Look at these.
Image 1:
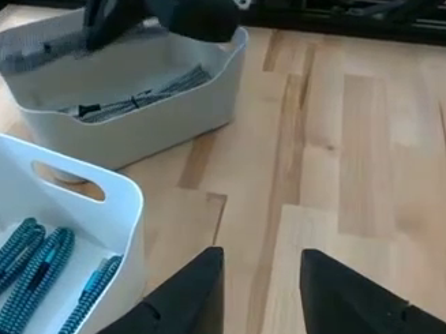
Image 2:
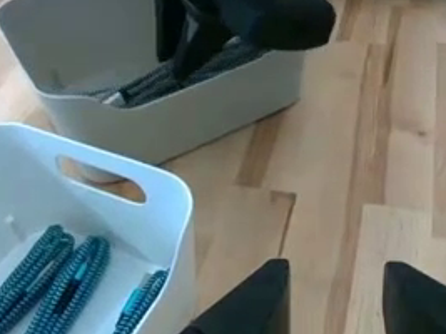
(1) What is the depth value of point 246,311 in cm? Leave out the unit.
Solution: 8.1
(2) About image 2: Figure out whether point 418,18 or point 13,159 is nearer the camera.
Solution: point 13,159
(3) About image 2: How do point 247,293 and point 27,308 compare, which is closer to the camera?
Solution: point 247,293
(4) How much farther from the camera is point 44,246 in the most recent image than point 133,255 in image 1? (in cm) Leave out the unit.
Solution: 6.4
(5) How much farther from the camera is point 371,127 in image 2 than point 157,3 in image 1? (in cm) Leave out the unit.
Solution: 10.5
